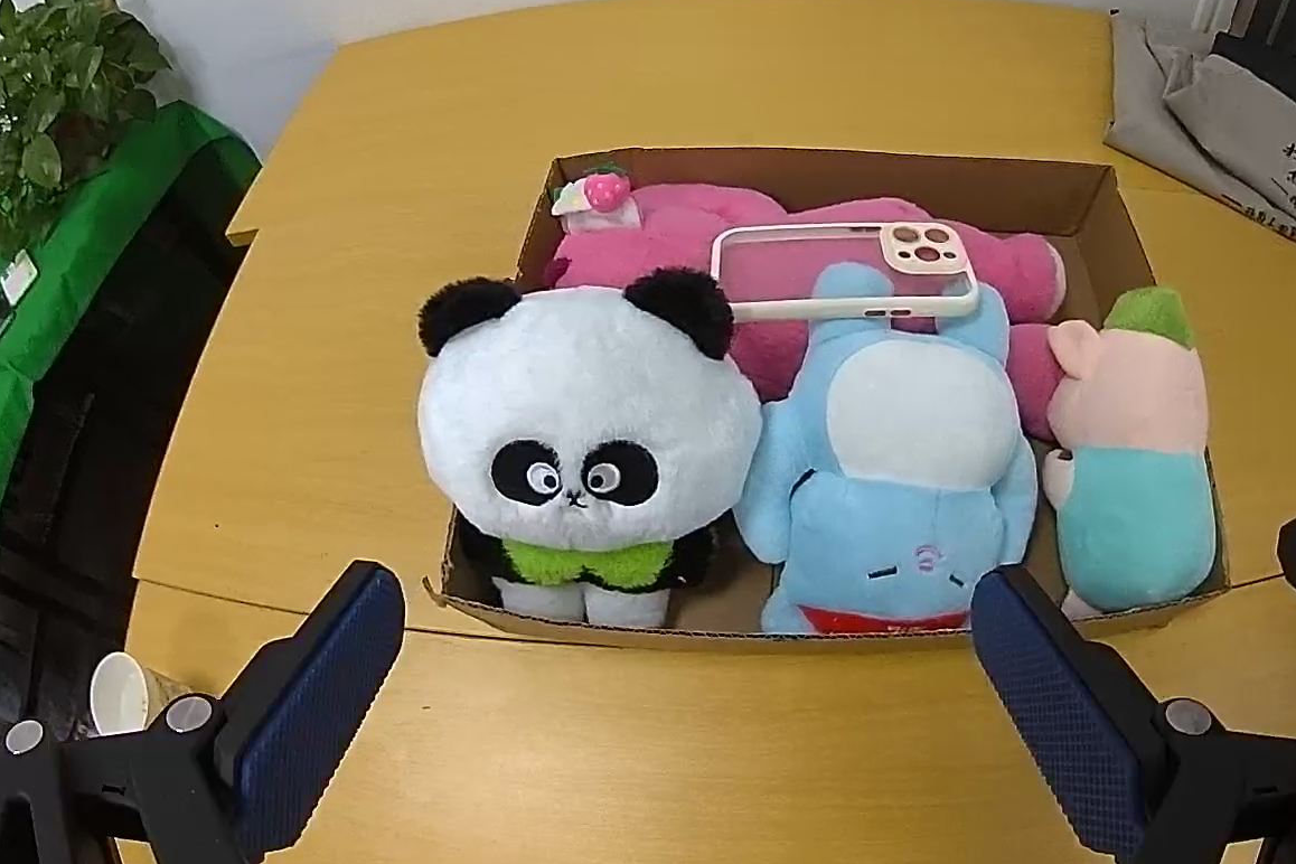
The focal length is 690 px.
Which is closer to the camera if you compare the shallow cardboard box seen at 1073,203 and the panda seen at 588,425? the panda
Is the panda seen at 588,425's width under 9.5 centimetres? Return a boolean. false
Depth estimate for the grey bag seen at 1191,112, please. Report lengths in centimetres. 56.2 centimetres
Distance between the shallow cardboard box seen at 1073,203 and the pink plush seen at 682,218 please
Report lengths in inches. 13.3 inches
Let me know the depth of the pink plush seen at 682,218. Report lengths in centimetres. 42.3 centimetres
